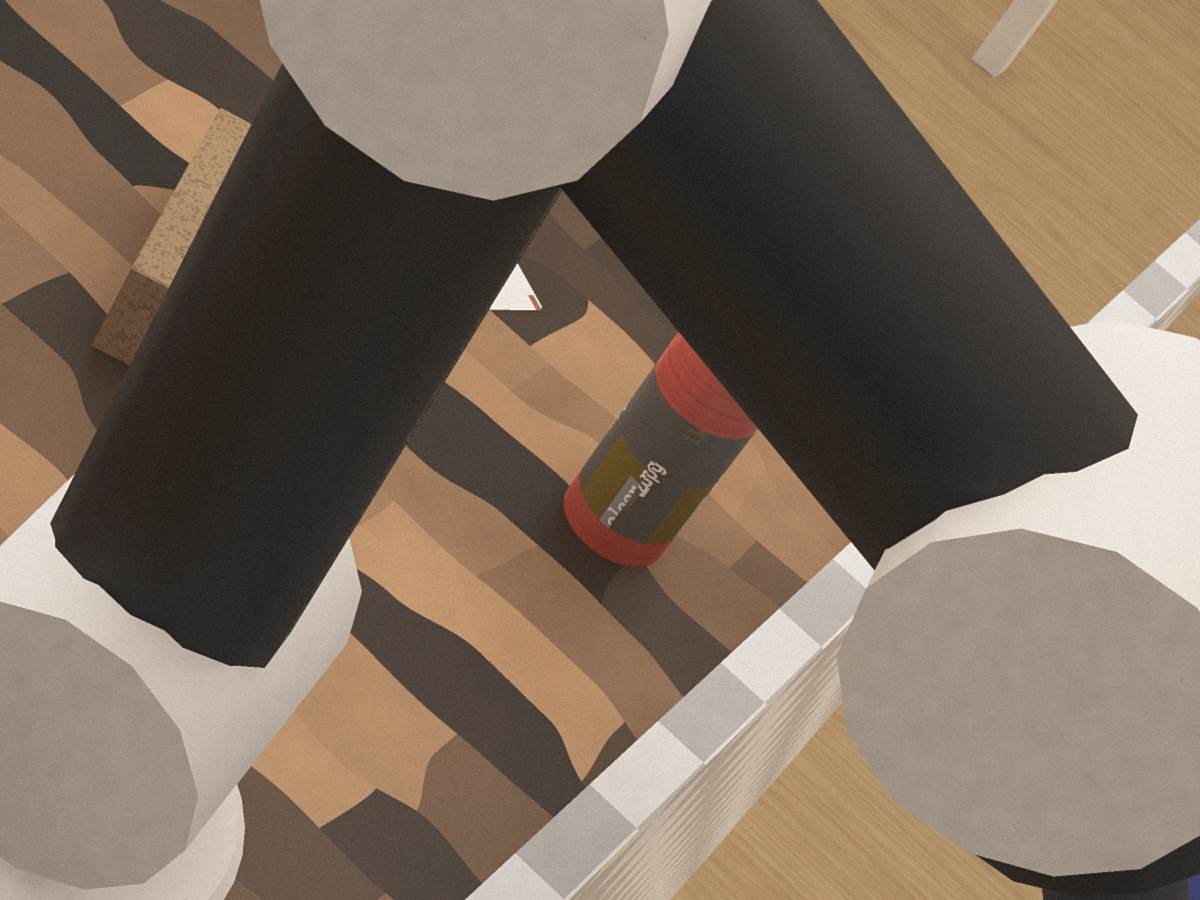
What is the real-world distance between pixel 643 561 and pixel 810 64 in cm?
52.3

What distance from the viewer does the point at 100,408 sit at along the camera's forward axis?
3.391 feet

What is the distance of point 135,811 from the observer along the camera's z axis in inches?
30.13

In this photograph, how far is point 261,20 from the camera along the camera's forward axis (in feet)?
4.168

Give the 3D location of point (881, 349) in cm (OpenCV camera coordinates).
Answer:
(6.8, -2.4, 62.9)

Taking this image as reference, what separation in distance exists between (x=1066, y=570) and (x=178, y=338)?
248 mm

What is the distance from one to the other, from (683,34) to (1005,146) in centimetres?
281.2

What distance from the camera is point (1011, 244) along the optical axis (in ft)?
10.436

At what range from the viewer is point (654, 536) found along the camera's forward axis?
1.113 meters

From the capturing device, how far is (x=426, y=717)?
100.4 cm

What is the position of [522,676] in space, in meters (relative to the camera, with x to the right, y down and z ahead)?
(-0.031, 0.091, 1.046)

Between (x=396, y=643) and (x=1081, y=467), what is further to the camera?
(x=396, y=643)

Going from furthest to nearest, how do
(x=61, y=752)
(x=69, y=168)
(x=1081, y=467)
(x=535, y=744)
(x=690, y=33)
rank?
(x=69, y=168)
(x=535, y=744)
(x=61, y=752)
(x=1081, y=467)
(x=690, y=33)

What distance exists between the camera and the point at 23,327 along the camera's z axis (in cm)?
104.4

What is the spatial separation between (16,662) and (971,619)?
0.284 metres

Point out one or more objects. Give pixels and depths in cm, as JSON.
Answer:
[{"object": "bottle", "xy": [657, 460], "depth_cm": 108.4}]

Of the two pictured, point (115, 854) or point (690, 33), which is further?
point (115, 854)

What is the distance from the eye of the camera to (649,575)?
112.6 centimetres
